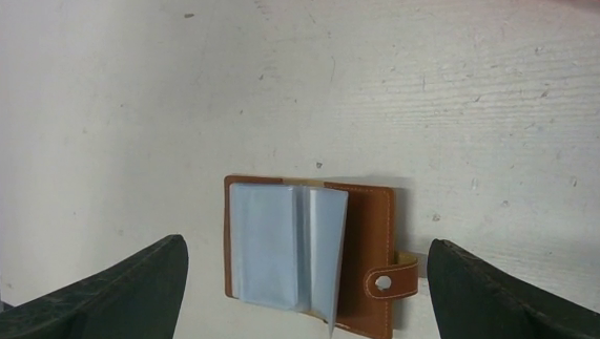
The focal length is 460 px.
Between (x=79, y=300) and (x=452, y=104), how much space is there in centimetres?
24.6

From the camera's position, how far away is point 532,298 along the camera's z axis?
0.089 metres

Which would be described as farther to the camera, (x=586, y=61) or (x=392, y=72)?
(x=392, y=72)

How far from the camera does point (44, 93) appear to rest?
0.553m

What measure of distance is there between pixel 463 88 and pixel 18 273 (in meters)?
0.619

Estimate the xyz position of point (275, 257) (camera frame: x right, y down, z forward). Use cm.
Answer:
(-1.8, 6.8, 35.1)

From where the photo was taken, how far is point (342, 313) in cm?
32.3

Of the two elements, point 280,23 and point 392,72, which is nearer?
point 392,72

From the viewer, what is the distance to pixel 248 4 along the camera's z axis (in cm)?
37.1

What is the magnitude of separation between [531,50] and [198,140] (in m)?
0.272

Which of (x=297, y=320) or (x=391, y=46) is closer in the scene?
(x=391, y=46)

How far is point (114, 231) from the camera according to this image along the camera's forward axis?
489 mm

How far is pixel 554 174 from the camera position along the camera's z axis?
251 millimetres

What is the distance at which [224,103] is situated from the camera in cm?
39.0

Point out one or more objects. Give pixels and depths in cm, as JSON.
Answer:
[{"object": "brown leather wallet", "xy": [367, 255], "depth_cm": 30.8}]

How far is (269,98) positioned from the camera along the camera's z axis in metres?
0.362

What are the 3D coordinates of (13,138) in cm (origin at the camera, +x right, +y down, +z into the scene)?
(-37.2, -4.0, 60.2)

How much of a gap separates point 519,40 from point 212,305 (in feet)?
1.055
